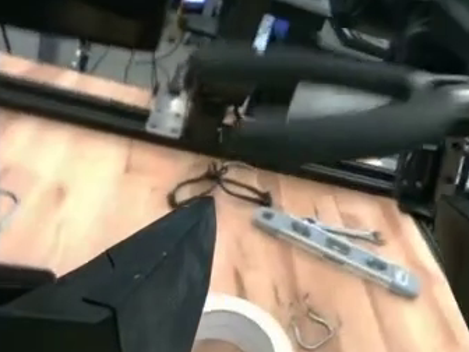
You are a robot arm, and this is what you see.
Q: how much do we translate the arm in the plane normal to the approach direction to target the white tape roll seen at <237, 323>
Report lengths in cm. Roughly is fine. Return JSON. Positive means right and down.
A: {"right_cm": -6, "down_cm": 24}
Q: Going 10 centimetres along the direction the fingers point: short of the white tape roll seen at <237, 323> still? Return JSON.
A: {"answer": true}
